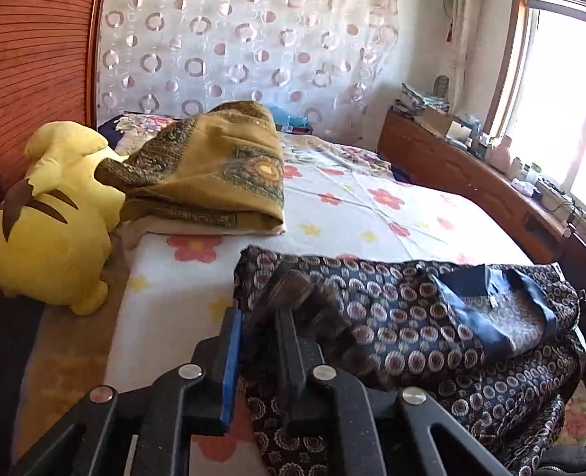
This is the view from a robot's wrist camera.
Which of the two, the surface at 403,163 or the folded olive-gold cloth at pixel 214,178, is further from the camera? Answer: surface at 403,163
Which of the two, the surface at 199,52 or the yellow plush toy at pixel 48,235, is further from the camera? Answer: surface at 199,52
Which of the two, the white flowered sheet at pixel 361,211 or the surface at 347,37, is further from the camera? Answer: surface at 347,37
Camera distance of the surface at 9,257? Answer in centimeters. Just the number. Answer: 25.2
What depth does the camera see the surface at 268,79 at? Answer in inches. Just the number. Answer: 69.7
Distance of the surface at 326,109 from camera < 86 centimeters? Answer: Nope.
